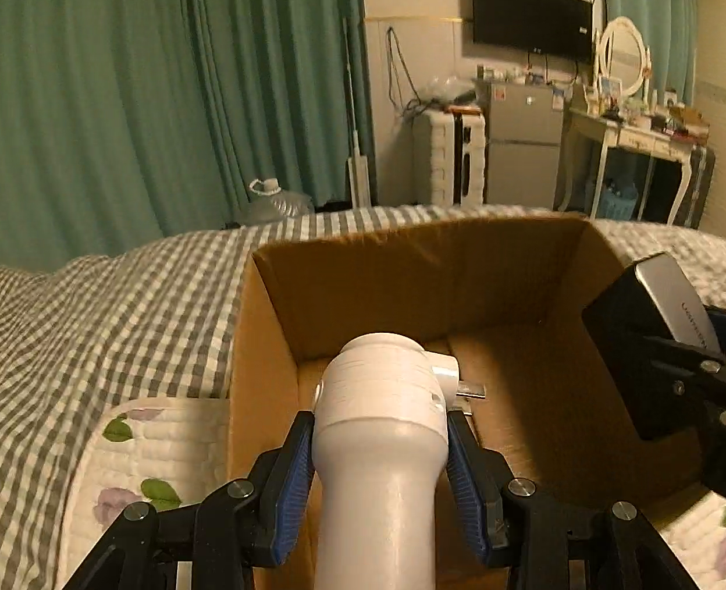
Which is more close to camera, the surface at (204,88) or the surface at (484,85)? Tell me briefly.
Going with the surface at (484,85).
What is the distance between the camera and the surface at (512,322)? Tell me briefly.
270 mm, roughly.
How far apart are the surface at (484,85) and the surface at (91,168) in real space, point to point? Tell me briefly.
~1641 mm
What is the distance between the surface at (664,380) and the surface at (204,88), measured point to point? Tell me briefly.
2198 mm or so.
